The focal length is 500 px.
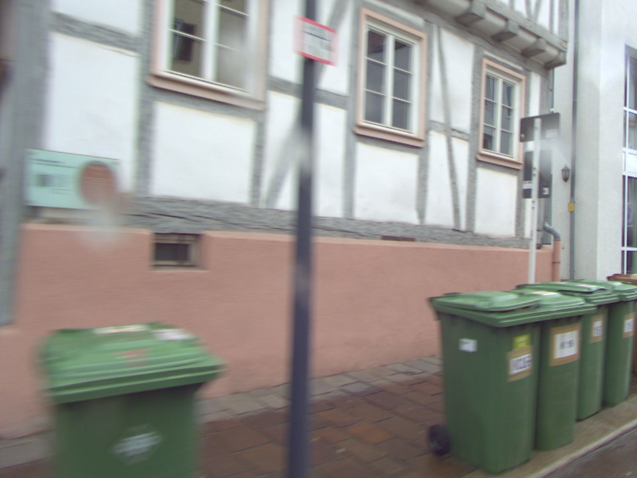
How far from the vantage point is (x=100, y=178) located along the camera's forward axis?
13.3 ft

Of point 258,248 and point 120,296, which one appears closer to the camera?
point 120,296

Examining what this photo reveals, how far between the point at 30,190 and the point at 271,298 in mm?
2121

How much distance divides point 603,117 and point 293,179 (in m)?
9.84

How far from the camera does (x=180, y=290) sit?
14.2 ft

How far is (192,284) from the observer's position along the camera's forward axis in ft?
14.4

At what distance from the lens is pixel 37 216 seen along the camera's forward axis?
3.88m

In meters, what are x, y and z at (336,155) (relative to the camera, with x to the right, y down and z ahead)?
(0.20, -0.87, 5.40)

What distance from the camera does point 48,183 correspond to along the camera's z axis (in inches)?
152

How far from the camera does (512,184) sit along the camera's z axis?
718cm

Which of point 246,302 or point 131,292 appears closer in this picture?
point 131,292

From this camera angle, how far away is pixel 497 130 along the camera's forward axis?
7.00m

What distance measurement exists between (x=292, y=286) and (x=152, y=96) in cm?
207

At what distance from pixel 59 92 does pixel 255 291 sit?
221 centimetres

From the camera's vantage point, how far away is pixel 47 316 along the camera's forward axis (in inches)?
149

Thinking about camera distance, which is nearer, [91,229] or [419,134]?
[91,229]

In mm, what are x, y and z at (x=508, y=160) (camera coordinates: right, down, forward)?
(2759, -1097, 7069)

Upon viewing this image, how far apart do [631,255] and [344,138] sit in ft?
41.3

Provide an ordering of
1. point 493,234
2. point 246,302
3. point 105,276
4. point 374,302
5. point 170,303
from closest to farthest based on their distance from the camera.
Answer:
point 105,276
point 170,303
point 246,302
point 374,302
point 493,234

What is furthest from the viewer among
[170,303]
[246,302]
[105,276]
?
[246,302]

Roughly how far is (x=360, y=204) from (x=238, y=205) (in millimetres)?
1475

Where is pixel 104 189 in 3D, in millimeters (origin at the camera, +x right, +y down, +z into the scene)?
(-1673, -377, 4067)

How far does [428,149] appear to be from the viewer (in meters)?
6.18
